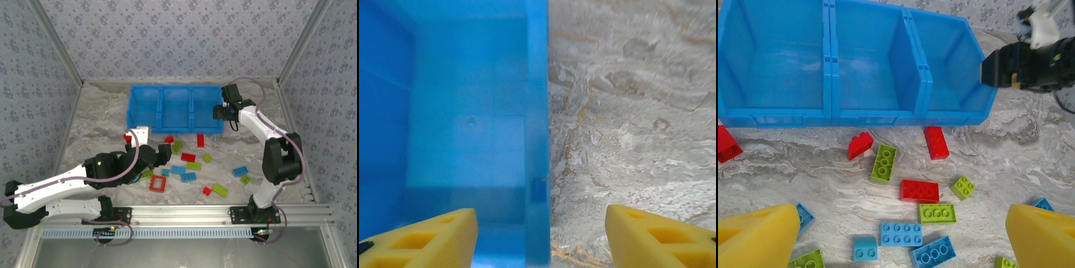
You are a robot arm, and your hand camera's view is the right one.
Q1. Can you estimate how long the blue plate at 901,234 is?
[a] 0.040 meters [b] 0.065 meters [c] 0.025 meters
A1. b

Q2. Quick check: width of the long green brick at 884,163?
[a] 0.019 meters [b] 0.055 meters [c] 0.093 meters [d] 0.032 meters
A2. d

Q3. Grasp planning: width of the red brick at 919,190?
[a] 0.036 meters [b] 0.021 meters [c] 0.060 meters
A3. a

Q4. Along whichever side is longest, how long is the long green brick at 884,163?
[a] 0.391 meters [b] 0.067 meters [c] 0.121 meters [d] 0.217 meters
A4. b

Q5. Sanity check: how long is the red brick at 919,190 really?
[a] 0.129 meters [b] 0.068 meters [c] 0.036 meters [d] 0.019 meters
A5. b

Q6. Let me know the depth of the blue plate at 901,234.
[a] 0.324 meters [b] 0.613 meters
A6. a

